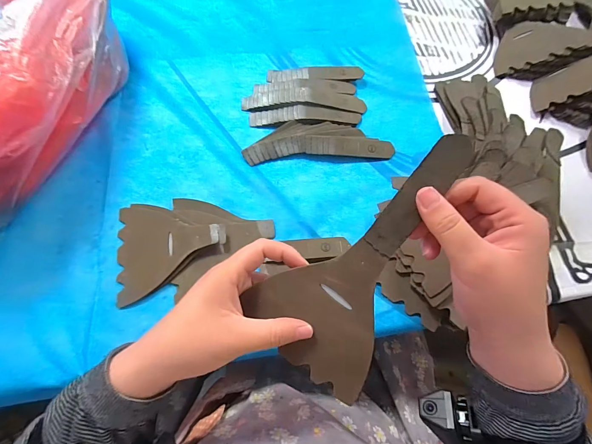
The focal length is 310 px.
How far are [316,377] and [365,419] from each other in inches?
8.14

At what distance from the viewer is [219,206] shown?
1.347 feet

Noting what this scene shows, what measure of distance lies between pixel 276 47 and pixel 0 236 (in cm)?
48.4

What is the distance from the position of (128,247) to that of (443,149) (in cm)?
36.5

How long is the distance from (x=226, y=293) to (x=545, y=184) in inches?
16.19

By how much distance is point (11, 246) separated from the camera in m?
0.379

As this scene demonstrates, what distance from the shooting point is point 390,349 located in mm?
494

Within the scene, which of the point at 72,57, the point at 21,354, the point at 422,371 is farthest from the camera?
the point at 422,371

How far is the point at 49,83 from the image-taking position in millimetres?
351

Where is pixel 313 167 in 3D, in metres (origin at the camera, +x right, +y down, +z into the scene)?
(0.025, -0.078, 0.444)

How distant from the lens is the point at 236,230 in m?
0.388

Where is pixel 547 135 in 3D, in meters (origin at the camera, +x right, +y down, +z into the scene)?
(0.393, -0.136, 0.484)

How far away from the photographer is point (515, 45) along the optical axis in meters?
0.541

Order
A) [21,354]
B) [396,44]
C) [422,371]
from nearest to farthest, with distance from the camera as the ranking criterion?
[21,354], [422,371], [396,44]

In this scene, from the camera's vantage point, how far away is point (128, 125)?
463 millimetres

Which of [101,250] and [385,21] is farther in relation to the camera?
[385,21]

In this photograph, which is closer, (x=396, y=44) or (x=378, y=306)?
(x=378, y=306)

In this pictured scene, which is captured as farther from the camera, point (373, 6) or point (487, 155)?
point (373, 6)

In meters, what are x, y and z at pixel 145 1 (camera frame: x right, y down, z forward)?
(-0.274, -0.401, 0.563)

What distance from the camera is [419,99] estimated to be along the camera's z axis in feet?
1.644

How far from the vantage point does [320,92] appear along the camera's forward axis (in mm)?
479

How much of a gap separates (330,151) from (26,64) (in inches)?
14.28

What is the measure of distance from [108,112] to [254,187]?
26.2 cm
